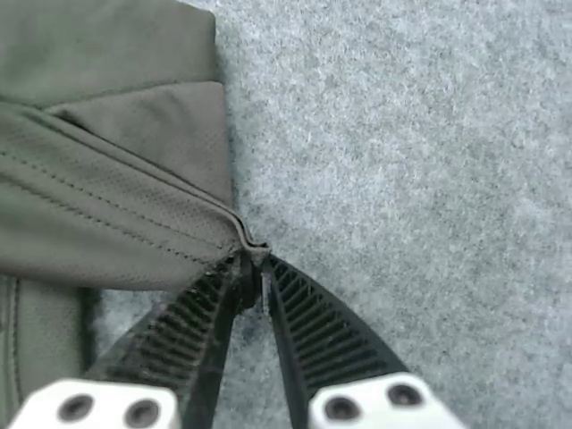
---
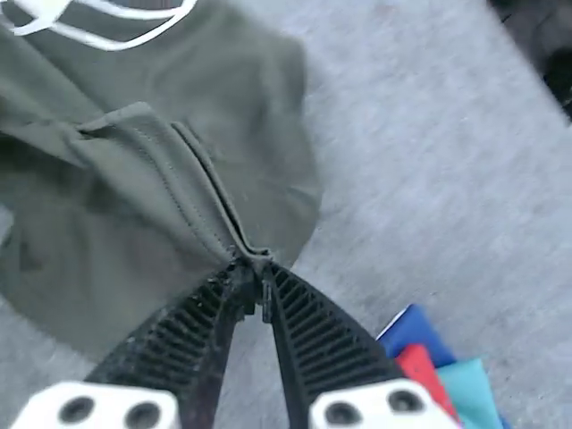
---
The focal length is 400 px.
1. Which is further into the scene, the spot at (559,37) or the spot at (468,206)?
the spot at (559,37)
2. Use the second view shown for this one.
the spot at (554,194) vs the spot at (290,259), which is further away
the spot at (554,194)
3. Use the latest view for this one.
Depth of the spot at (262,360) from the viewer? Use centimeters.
27.3 cm
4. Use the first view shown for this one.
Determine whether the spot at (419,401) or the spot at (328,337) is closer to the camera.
the spot at (419,401)
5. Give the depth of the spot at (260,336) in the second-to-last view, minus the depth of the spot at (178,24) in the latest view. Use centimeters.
-7.9 cm
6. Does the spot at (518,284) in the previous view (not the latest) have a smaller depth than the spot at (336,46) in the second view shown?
yes
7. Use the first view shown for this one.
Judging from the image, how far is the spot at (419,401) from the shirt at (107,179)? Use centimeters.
12.3 cm
